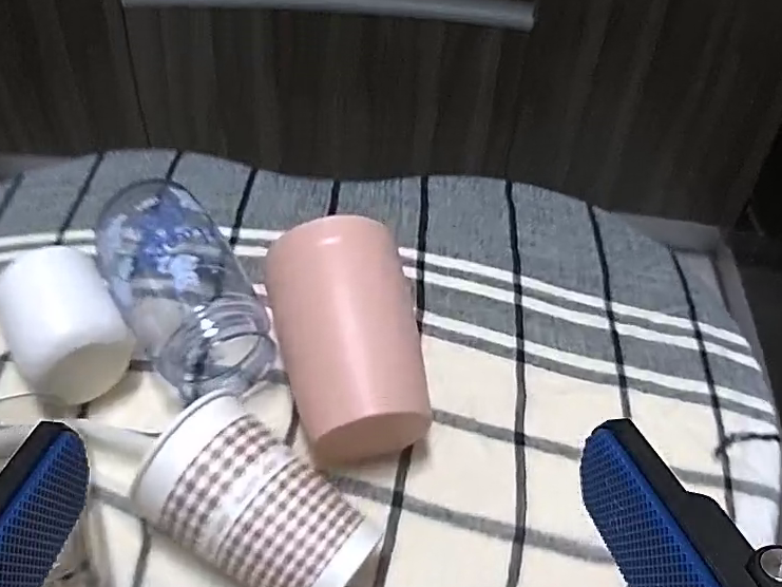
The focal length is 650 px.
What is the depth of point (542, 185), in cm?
100.6
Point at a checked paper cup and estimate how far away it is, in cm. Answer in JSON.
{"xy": [256, 510], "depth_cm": 24.1}
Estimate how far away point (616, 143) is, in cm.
92.4
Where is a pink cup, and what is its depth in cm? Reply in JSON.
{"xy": [351, 341], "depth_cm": 29.8}
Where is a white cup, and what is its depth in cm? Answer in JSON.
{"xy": [61, 325], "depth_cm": 30.5}
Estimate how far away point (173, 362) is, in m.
0.311
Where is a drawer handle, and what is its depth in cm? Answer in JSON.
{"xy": [330, 3], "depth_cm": 85.1}
